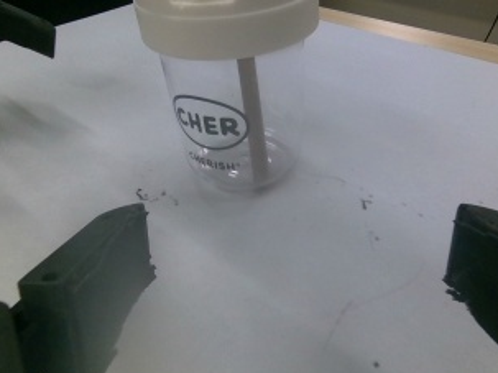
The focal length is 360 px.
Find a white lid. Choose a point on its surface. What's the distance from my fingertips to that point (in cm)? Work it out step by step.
Where the fingertips would meet: at (293, 224), depth ≈ 11.2 cm
White lid: at (193, 28), depth ≈ 13.8 cm
Ahead = object depth − fingertip depth = 13.8 − 11.2 = 2.6 cm
Right of the fingertips ≈ -3.7 cm
Down from the fingertips ≈ -7.4 cm
Distance = √(ahead² + right² + down²) = √(2.6² + (-3.7)² + (-7.4)²) = 8.7 cm
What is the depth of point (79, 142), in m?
0.261
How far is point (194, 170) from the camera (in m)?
0.221
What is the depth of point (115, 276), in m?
0.076
